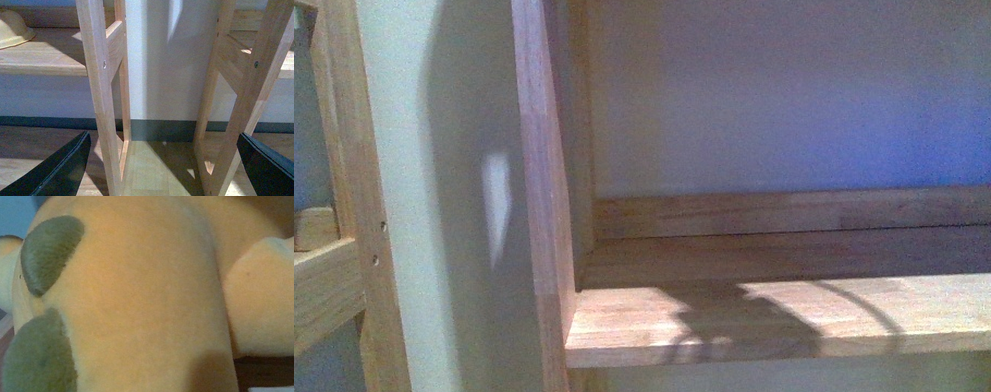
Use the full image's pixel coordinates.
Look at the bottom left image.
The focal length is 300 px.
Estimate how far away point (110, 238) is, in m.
0.070
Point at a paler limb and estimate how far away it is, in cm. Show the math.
Position in the image: (286, 300)
Opposite edges: (282, 239), (293, 355)
Span in pixels = sqrt((293 - 282)^2 + (355 - 239)^2) = 117 px
Actual span: about 3.9 cm
Depth = focal length * actual span / span in pixels = 300 * 3.9 / 117 = 10.0 cm
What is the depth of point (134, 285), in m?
0.066
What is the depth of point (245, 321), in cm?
9.4
